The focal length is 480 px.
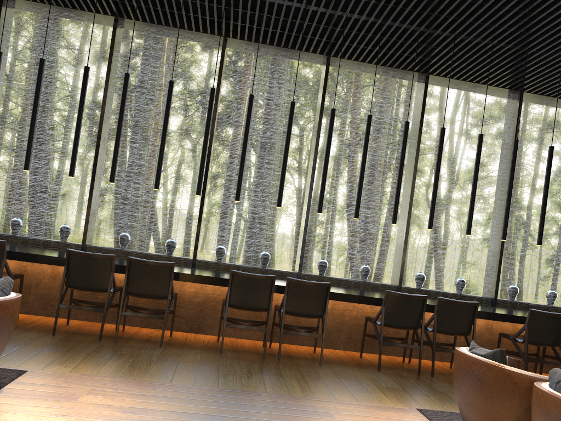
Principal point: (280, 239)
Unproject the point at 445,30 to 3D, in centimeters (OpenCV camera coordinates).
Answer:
(198, -250, 584)

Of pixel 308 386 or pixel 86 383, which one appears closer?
pixel 86 383

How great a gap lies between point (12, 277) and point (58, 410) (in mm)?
2508

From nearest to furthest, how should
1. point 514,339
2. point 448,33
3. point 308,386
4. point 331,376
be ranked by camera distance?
point 308,386 → point 331,376 → point 514,339 → point 448,33

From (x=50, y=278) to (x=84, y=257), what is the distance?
1.02 m

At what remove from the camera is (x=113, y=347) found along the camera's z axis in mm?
4422

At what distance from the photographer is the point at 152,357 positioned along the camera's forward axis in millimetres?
4284

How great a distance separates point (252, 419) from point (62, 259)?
120 inches

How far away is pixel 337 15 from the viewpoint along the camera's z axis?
5.74 meters

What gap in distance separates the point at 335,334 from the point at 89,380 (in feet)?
10.1

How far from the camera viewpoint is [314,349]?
17.7 feet

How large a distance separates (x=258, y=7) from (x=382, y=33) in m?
1.66

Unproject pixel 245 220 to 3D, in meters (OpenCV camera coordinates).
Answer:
(-1.44, -0.76, 19.82)

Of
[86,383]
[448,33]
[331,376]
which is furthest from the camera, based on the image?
[448,33]

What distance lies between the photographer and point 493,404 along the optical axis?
114 inches

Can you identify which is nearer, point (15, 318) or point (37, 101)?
point (15, 318)

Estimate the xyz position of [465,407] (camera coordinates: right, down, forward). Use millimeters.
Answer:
(1182, 1069, 3092)

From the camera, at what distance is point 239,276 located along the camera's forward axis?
4848 millimetres

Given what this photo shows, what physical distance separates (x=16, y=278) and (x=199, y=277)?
71.8 inches

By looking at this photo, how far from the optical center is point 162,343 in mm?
4700

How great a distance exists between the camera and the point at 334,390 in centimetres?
401

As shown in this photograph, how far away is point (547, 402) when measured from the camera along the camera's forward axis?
230cm
